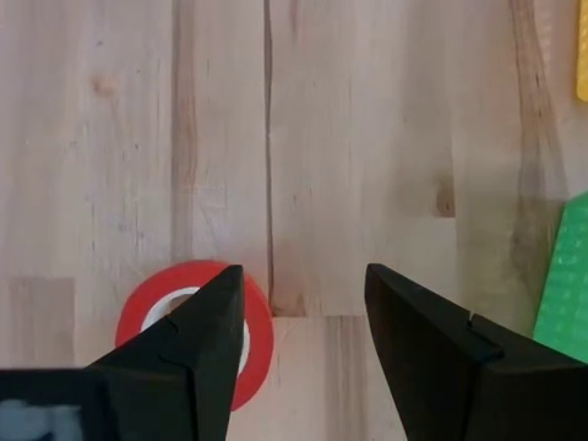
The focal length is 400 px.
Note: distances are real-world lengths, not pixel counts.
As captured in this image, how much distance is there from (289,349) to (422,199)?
9.2 centimetres

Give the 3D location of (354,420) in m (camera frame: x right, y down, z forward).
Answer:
(0.027, 0.090, 0.180)

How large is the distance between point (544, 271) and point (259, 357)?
0.455ft

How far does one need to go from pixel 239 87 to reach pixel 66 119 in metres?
0.081

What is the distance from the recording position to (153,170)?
0.592 ft

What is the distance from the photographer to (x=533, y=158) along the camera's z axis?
19.4 cm

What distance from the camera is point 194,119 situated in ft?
0.602

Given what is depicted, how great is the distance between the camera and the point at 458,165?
191 mm

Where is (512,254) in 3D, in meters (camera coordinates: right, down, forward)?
(0.102, 0.016, 0.190)

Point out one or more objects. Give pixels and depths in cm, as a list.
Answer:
- roll (140,299): 15.3 cm

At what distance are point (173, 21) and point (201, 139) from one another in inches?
2.31

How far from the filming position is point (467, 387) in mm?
68

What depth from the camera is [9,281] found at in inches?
6.79

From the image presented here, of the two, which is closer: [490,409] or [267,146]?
[490,409]

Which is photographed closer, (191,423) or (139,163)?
(191,423)

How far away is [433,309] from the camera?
0.082 meters

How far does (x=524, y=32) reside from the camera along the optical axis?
19.8 centimetres

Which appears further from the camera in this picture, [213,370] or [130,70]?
[130,70]
